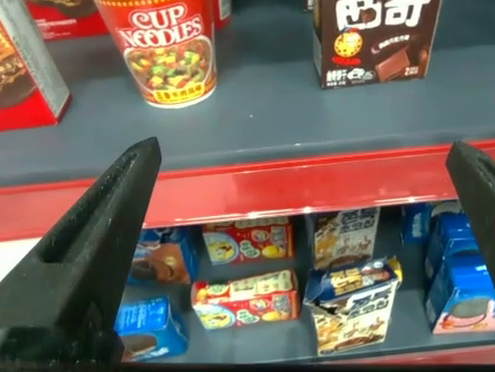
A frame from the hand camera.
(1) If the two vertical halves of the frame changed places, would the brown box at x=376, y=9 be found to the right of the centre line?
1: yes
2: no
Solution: 2
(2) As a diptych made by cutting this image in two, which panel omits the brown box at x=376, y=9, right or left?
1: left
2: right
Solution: 1
